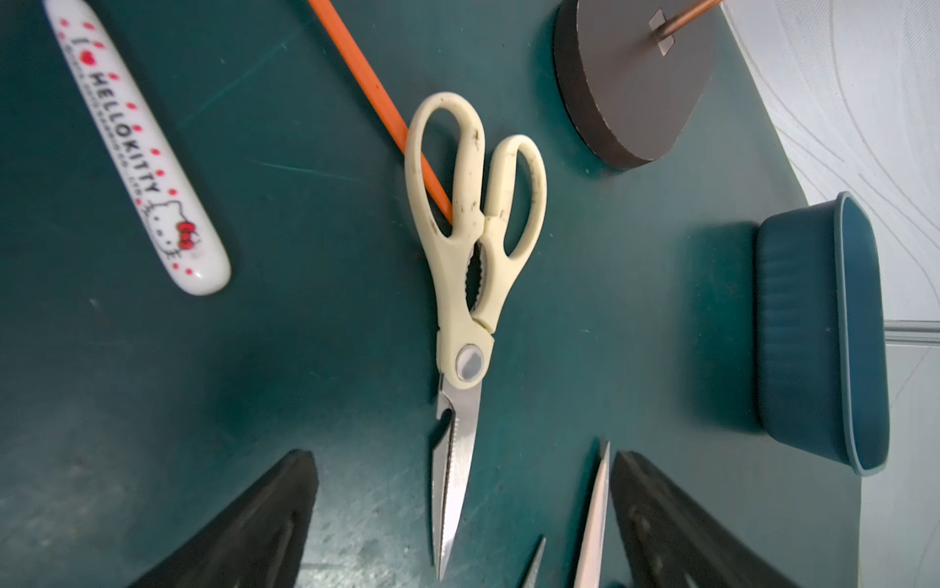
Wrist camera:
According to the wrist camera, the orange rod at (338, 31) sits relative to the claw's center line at eleven centimetres up.
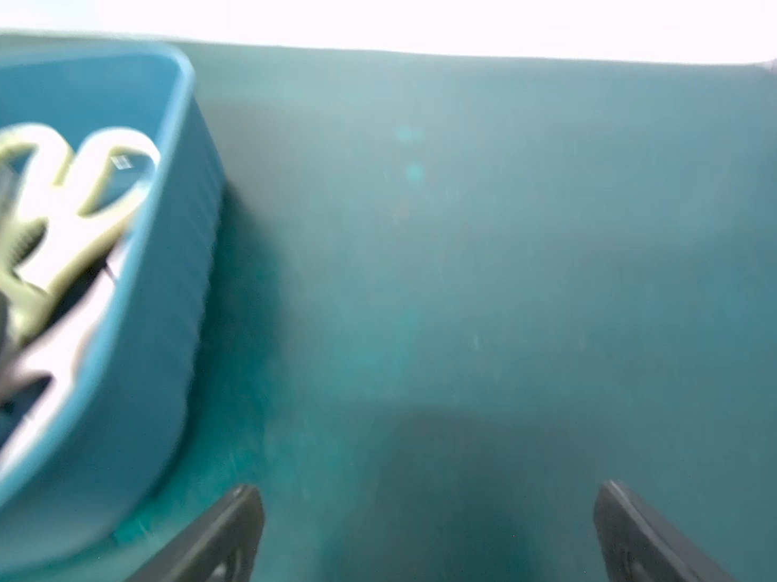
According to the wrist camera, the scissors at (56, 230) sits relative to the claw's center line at four centimetres up.
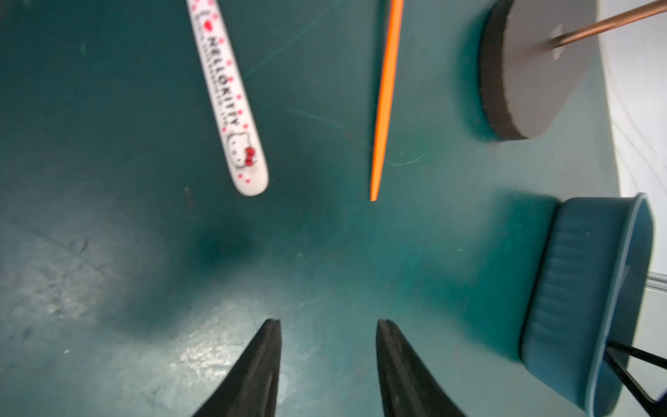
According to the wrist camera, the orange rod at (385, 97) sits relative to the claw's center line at eight centimetres up.
